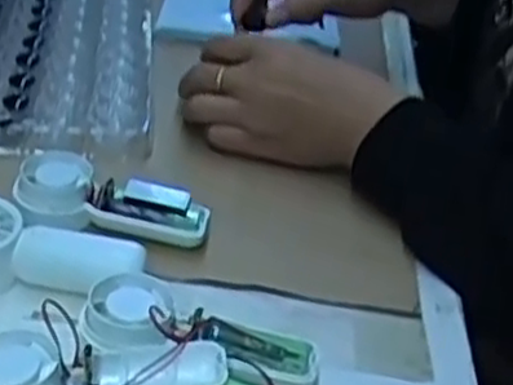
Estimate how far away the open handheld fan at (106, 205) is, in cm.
51.1
